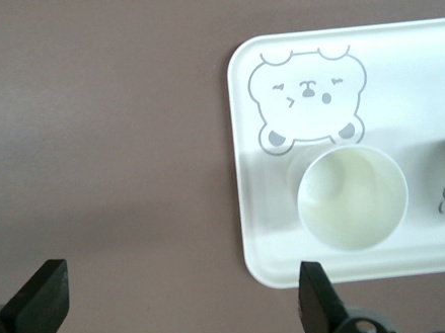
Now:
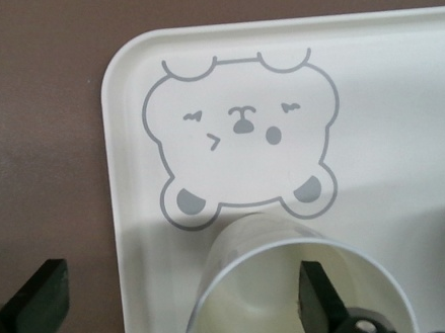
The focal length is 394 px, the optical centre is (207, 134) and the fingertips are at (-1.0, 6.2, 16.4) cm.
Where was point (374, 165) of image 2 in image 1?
[387, 116]
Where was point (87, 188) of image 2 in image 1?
[215, 131]
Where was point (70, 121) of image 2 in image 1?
[204, 90]
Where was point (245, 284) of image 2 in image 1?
[310, 188]
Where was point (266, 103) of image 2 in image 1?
[322, 79]
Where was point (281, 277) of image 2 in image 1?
[332, 183]
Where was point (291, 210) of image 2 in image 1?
[336, 143]
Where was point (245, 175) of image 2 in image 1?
[309, 122]
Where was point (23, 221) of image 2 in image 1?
[177, 152]
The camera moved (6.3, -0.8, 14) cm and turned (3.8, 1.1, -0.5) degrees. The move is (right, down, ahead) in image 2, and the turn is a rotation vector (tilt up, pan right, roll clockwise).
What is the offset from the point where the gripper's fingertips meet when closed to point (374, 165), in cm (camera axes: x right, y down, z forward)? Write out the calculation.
Same point in image 1: (387, 116)
Lens distortion: small
Without the rotation = (387, 116) rotated by (-3.8, -1.1, 0.5) degrees = (378, 144)
Disparity in y = 144 - 165 = -21 px
Pixels from centre = 144 - 134 = 10 px
Depth = (focal length · move down - pixels from centre · move ahead) / disparity = (394 · (-0.8) - 10 · 14) / (-21) = (-315.2 - 140) / (-21) = -455.2 / (-21) = 21.7 cm
Right of the camera = (x - centre x) · depth / focal length = (374 - 207) · 21.7 / 394 = 9.2 cm
Down from the camera = (y - centre y) · depth / focal length = (165 - 134) · 21.7 / 394 = 1.7 cm
Offset = (right, down, depth) - fingertips = (9.2, 1.7, 21.7) - (-1.0, 6.2, 16.4) = (10.2, -4.5, 5.3) cm
Between the fingers? no
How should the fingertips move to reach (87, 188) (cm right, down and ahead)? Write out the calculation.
Same point in image 1: (215, 131)
Lens distortion: small
Without the rotation = (215, 131) rotated by (-3.8, -1.1, 0.5) degrees = (207, 157)
Disparity in x = 207 - 87 = 120 px
Pixels from centre = 207 - 207 = 0 px
Depth = (focal length · move right - pixels from centre · move ahead) / disparity = (394 · 6.3 - 0 · 14) / 120 = (2482.2 - 0) / 120 = 2482.2 / 120 = 20.7 cm
Right of the camera = (x - centre x) · depth / focal length = (87 - 207) · 20.7 / 394 = -6.3 cm
Down from the camera = (y - centre y) · depth / focal length = (188 - 134) · 20.7 / 394 = 2.8 cm
Offset = (right, down, depth) - fingertips = (-6.3, 2.8, 20.7) - (-1.0, 6.2, 16.4) = (-5.3, -3.4, 4.3) cm
Between the fingers? no
